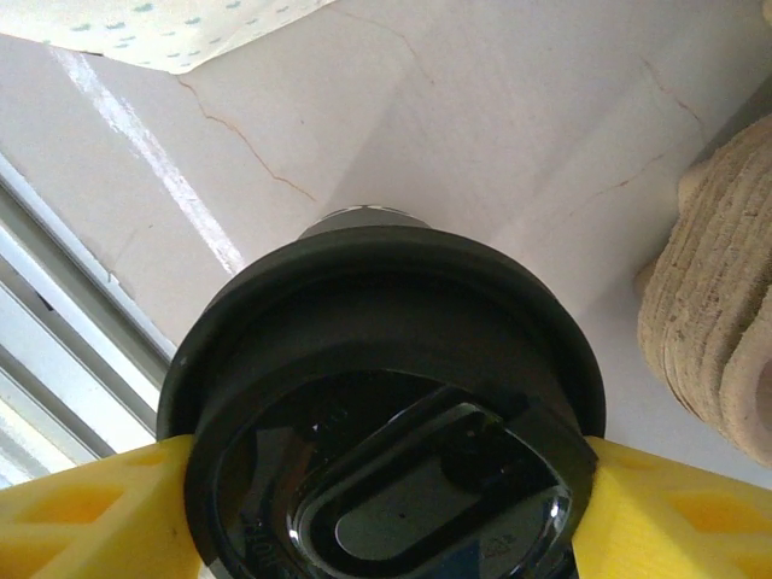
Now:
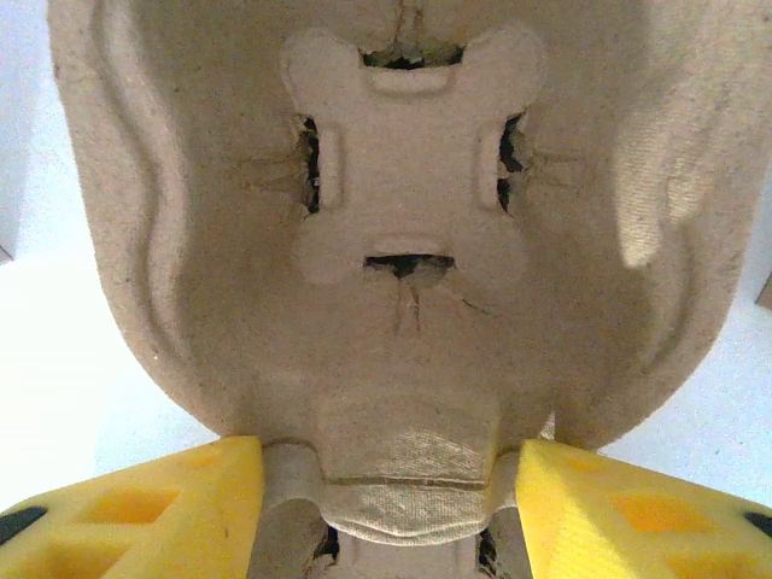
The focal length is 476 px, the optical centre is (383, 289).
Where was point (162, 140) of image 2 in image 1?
out of view
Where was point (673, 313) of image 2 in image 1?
out of view
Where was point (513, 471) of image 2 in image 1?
moved
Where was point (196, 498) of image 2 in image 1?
on the gripper
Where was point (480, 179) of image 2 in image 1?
out of view
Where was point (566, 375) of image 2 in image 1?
out of view
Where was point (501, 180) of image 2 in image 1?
out of view
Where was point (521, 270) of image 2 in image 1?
out of view
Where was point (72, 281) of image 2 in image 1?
out of view
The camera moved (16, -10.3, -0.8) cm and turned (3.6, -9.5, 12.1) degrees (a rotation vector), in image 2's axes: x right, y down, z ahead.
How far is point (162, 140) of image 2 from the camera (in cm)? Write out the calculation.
Match in image 1: out of view, so can't triangulate
Depth by eye ≈ 7.5 cm
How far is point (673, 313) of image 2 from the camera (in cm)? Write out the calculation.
Match in image 1: out of view, so can't triangulate
Depth by eye ≈ 7.9 cm
